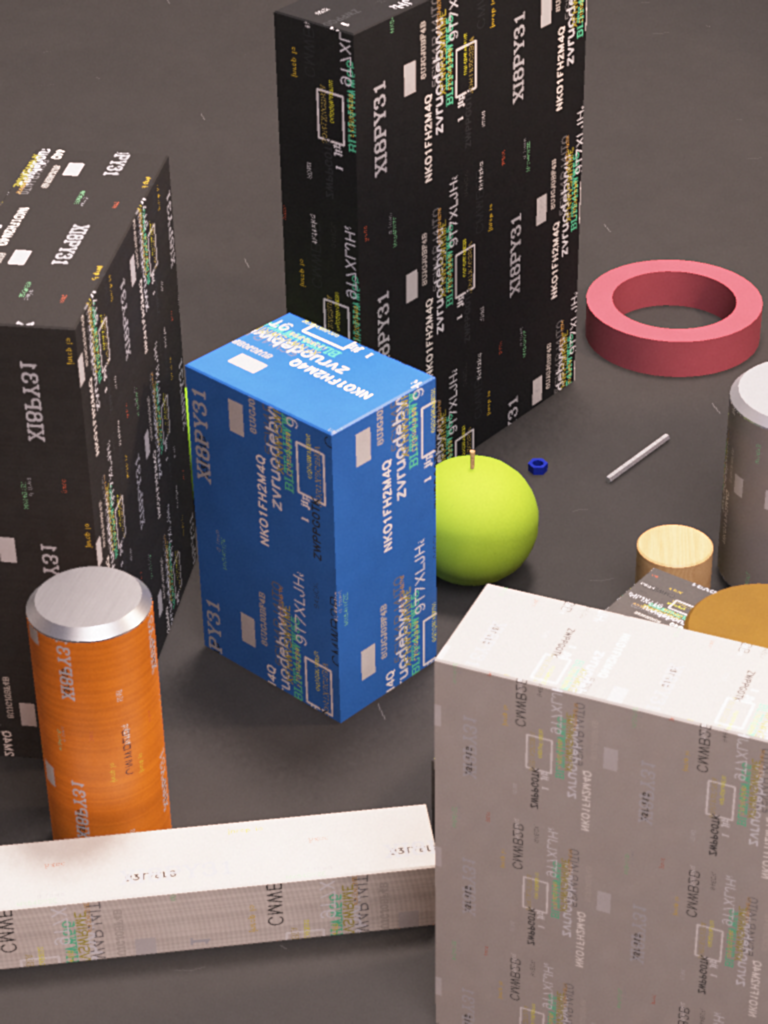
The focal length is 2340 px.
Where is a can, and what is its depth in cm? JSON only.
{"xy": [99, 703], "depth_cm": 98.3}
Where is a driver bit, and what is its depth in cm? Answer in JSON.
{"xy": [637, 458], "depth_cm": 131.9}
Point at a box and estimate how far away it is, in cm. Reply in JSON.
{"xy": [438, 192], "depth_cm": 122.1}
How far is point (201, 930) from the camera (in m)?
0.991
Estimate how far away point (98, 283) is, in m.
1.009
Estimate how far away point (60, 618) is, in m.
0.972
